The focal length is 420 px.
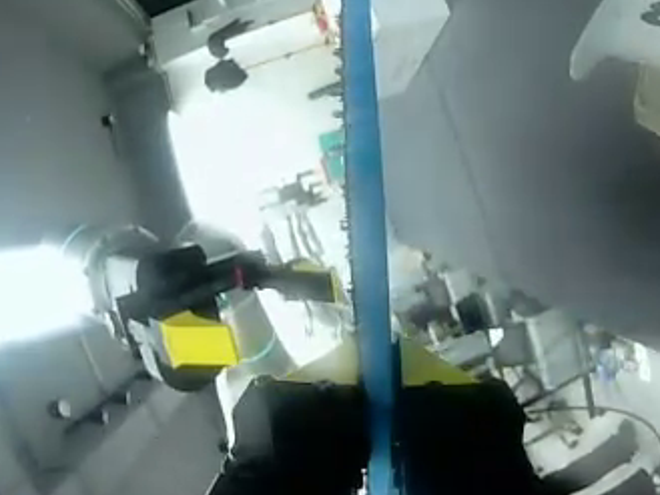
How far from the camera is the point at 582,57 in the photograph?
0.086 m

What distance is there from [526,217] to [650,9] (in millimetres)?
455

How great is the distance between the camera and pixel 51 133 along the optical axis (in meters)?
3.069

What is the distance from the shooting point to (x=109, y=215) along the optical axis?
3976 millimetres

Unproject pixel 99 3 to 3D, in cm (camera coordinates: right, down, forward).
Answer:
(-266.9, -252.9, 359.9)

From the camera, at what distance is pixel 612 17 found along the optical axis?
74 millimetres

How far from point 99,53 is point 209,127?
65.12 inches

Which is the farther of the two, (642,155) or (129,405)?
(129,405)

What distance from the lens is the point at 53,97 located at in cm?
310.9

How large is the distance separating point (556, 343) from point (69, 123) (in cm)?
426.8

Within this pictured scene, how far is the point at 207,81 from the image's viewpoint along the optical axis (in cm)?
464.5

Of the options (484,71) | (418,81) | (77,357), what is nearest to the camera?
(484,71)

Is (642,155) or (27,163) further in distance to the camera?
(27,163)

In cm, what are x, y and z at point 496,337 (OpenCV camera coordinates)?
(82.4, 47.9, 199.9)

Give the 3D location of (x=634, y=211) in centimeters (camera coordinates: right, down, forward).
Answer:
(23.9, -2.1, 27.1)

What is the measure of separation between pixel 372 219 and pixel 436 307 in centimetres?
379.3

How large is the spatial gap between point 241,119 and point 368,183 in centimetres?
509.1

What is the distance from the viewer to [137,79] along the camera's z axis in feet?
15.238

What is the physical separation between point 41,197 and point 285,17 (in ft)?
11.606

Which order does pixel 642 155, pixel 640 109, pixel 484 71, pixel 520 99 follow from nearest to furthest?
pixel 640 109, pixel 642 155, pixel 520 99, pixel 484 71

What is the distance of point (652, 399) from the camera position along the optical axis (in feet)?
4.564

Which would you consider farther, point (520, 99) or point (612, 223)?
point (520, 99)

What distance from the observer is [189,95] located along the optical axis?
15.845 ft
